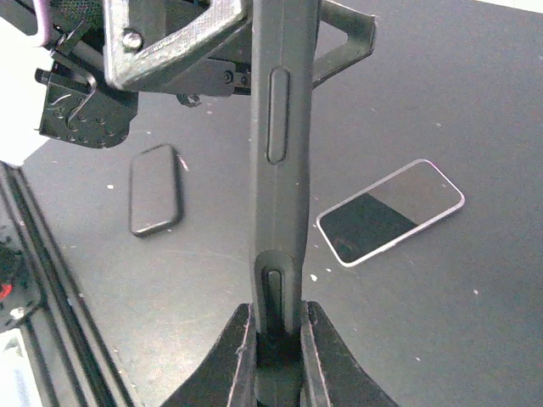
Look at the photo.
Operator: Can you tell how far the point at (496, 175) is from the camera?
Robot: Around 355 mm.
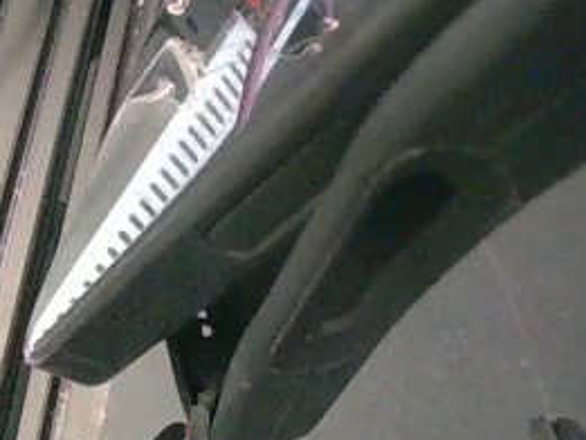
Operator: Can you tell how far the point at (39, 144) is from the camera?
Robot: Around 417 mm.
